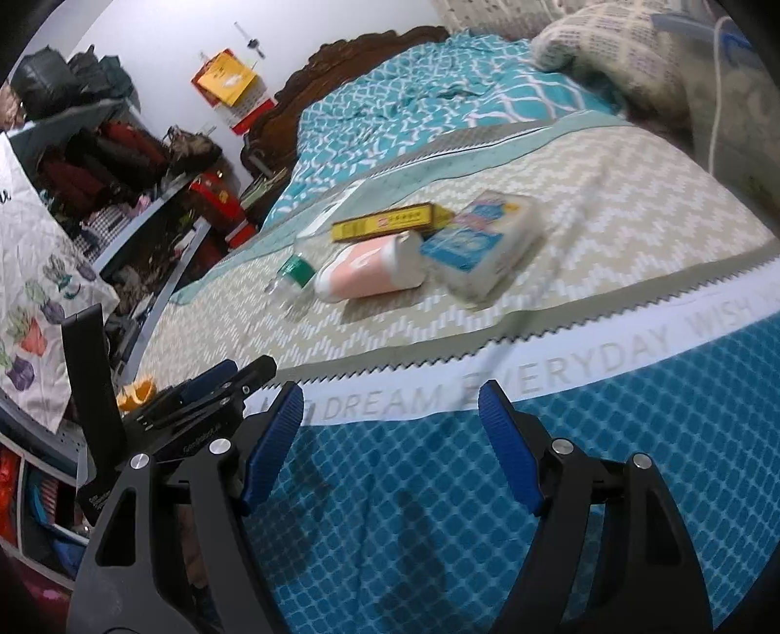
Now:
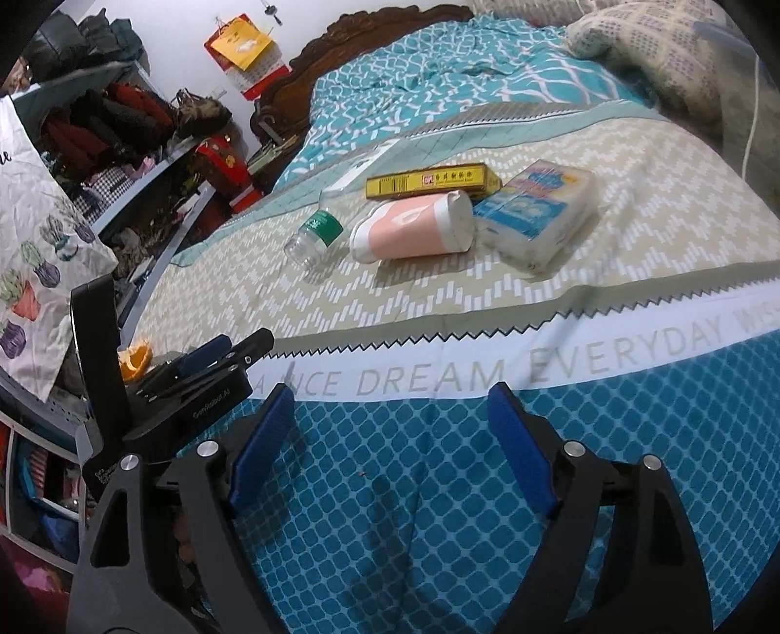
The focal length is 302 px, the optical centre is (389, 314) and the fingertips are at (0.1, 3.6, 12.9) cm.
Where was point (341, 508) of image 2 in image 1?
[310, 514]
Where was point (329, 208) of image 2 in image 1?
[303, 252]
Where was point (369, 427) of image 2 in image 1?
[332, 446]
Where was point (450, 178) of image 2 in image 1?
[401, 219]
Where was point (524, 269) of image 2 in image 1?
[466, 300]
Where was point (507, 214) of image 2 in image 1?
[447, 250]
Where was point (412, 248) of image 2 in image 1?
[369, 288]
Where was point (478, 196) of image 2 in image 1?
[429, 232]
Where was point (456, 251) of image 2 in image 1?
[408, 288]
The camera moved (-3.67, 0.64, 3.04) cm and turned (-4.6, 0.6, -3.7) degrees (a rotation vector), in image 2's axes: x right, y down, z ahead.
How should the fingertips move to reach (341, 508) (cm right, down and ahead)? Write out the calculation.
Match in image 1: (310, 514)
Lens distortion: too large to triangulate
Estimated depth ~ 15.1 cm
Right of the camera ~ -2.9 cm
Down from the camera ~ 11.6 cm
From the fingertips = (right, down, depth) - fingertips = (-2.9, 11.6, 15.1) - (0.1, 3.6, 12.9) = (-3.0, 8.0, 2.2) cm
Between the fingers? no
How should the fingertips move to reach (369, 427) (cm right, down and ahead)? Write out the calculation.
Match in image 1: (332, 446)
Lens distortion: too large to triangulate
Estimated depth ~ 17.8 cm
Right of the camera ~ -1.3 cm
Down from the camera ~ 7.1 cm
From the fingertips = (right, down, depth) - fingertips = (-1.3, 7.1, 17.8) - (0.1, 3.6, 12.9) = (-1.4, 3.5, 4.9) cm
Between the fingers? no
